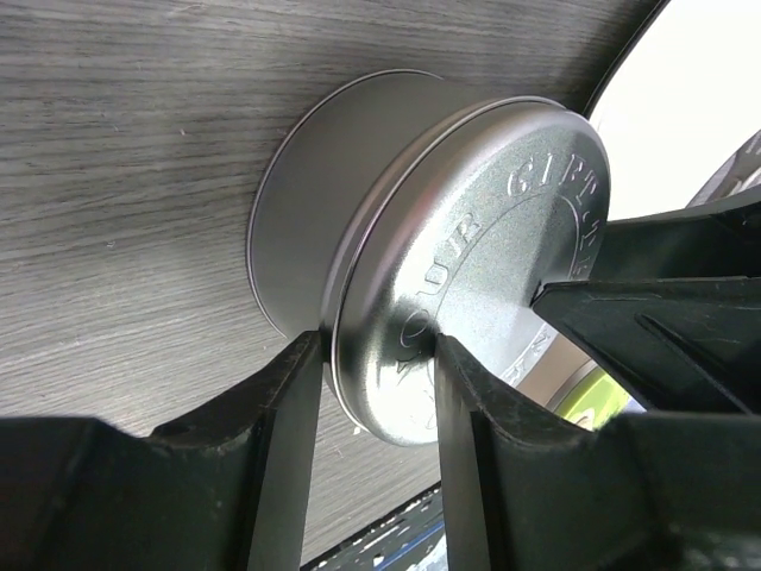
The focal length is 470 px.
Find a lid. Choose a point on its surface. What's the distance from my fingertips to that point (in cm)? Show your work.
Where the fingertips would meet: at (373, 340), depth ≈ 14.9 cm
Lid: at (497, 214), depth ≈ 14.1 cm
Forward = object depth − fingertip depth = 14.1 − 14.9 = -0.8 cm
Right of the fingertips ≈ 3.7 cm
Down from the fingertips ≈ -3.9 cm
Straight-line distance = √(forward² + right² + down²) = √((-0.8)² + 3.7² + (-3.9)²) = 5.4 cm
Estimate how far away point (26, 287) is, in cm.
13.8
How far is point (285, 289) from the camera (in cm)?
15.6
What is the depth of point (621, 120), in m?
0.270
